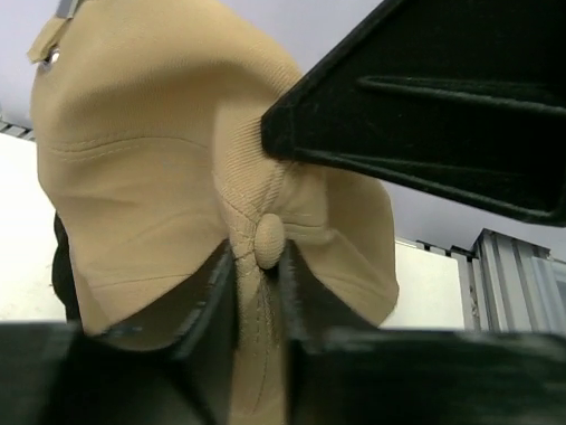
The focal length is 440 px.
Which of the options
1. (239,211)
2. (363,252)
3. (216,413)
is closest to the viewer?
(216,413)

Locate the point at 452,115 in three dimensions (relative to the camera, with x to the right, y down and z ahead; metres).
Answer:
(0.039, -0.022, 0.101)

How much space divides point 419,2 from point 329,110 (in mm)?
33

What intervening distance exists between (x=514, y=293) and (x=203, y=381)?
573 millimetres

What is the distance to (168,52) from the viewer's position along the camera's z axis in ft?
0.458

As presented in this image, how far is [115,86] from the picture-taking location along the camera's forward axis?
0.148 metres

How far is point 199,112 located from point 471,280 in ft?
1.767

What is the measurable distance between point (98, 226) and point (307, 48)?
401 mm

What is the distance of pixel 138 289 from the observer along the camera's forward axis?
151mm

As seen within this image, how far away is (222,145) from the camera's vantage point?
139 millimetres

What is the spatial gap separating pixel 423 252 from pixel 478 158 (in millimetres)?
498

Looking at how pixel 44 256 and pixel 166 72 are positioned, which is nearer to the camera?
pixel 166 72

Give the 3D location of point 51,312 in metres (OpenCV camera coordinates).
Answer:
(-0.227, 0.098, 0.428)

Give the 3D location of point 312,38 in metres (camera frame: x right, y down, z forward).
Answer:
(0.033, -0.197, 0.491)

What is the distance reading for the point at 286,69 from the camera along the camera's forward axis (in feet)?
0.451

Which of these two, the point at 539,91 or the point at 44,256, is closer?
the point at 539,91

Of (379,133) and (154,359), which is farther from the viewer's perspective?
(379,133)

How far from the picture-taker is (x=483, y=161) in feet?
0.339

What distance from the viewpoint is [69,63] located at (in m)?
0.161

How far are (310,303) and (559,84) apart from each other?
67 mm

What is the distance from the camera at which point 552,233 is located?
594 millimetres

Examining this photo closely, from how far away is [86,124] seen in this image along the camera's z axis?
0.156 meters

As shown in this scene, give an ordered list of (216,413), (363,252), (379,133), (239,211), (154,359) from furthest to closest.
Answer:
1. (363,252)
2. (239,211)
3. (379,133)
4. (216,413)
5. (154,359)
